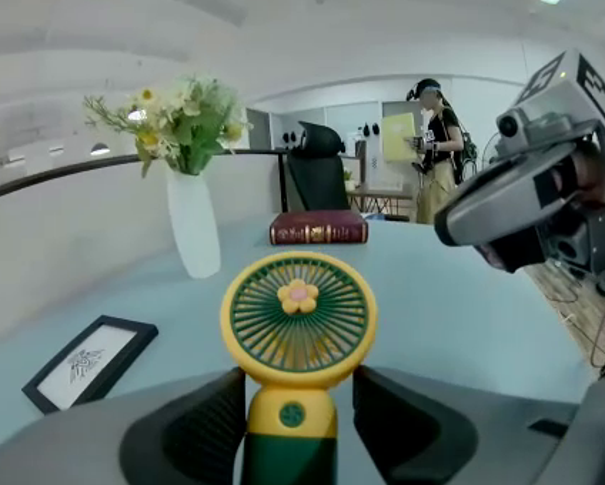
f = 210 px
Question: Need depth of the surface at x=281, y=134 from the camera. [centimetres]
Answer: 498.5 centimetres

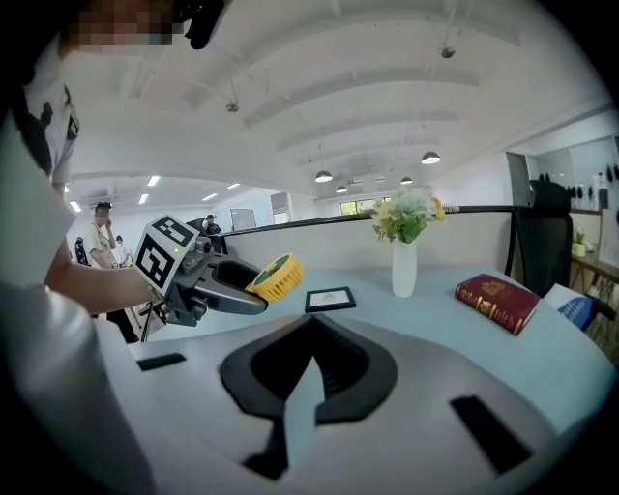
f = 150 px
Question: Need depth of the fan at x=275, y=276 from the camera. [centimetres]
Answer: 17.6 centimetres

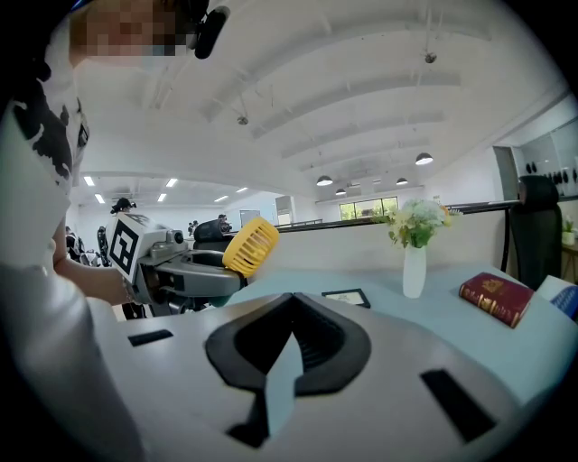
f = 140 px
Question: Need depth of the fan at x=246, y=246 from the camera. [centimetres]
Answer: 13.6 centimetres

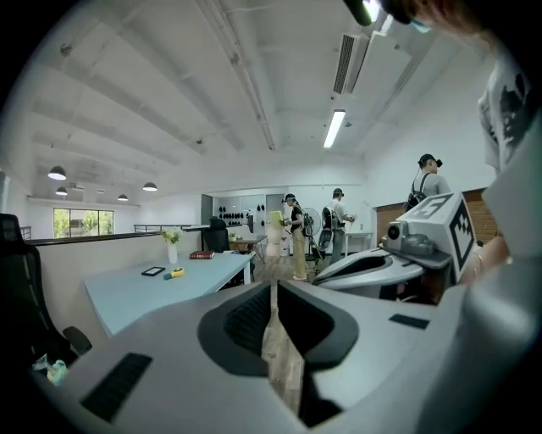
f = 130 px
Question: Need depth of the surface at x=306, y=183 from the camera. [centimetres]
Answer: 364.6 centimetres

